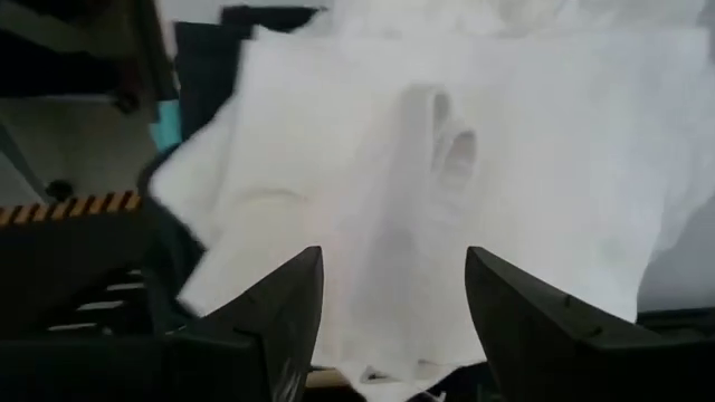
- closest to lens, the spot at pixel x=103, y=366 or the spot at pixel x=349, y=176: The spot at pixel x=103, y=366
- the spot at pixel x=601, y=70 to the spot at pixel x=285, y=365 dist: 24.4 cm
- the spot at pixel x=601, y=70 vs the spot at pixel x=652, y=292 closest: The spot at pixel x=601, y=70
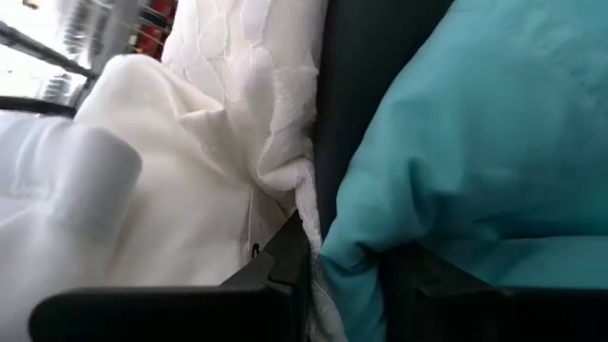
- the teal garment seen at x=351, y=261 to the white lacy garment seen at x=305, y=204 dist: 2.3 cm
